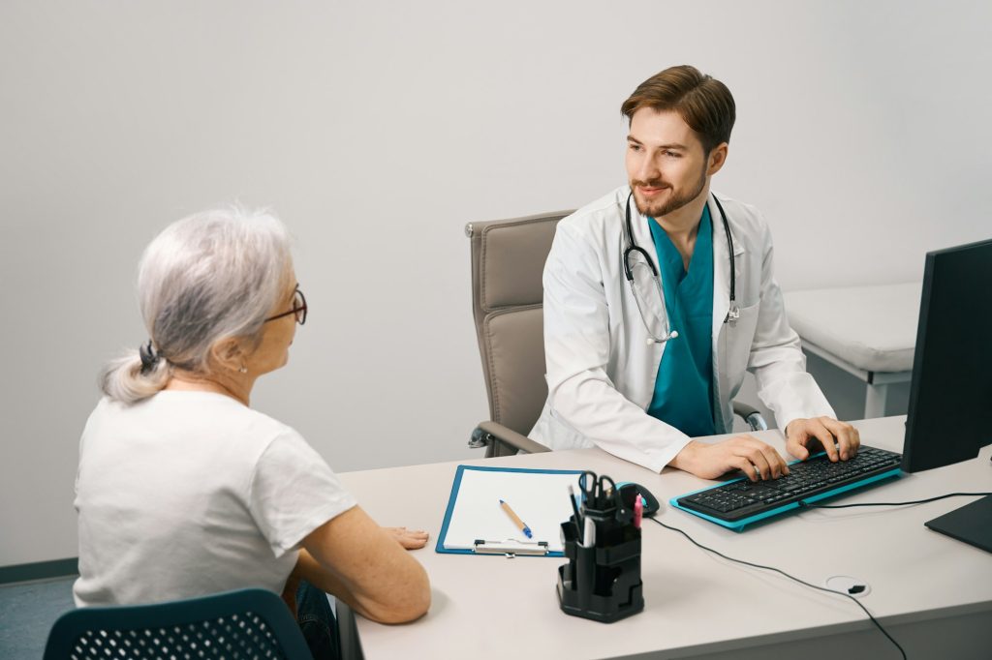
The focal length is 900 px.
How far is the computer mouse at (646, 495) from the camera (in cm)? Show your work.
Edge pixels: (621, 481), (654, 516)
True size across the line of sight ≈ 7.6 cm
Apparent size = √((654 - 621)² + (516 - 481)²) = 48 px
Depth = focal length · true size / apparent size = 900 · 7.6 / 48 = 142.5 cm
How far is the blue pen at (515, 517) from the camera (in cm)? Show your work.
Edge pixels: (498, 500), (532, 537)
True size across the line of sight ≈ 7.9 cm
Apparent size = √((532 - 498)² + (537 - 500)²) = 50 px
Depth = focal length · true size / apparent size = 900 · 7.9 / 50 = 142.2 cm
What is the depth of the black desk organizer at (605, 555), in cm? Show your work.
Edge pixels: (600, 474), (600, 623)
True size across the line of sight ≈ 19.4 cm
Apparent size = 623 - 474 = 149 px
Depth = focal length · true size / apparent size = 900 · 19.4 / 149 = 117.2 cm
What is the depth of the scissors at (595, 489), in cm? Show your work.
Edge pixels: (578, 489), (618, 489)
True size across the line of sight ≈ 5.3 cm
Apparent size = 618 - 578 = 40 px
Depth = focal length · true size / apparent size = 900 · 5.3 / 40 = 119.2 cm
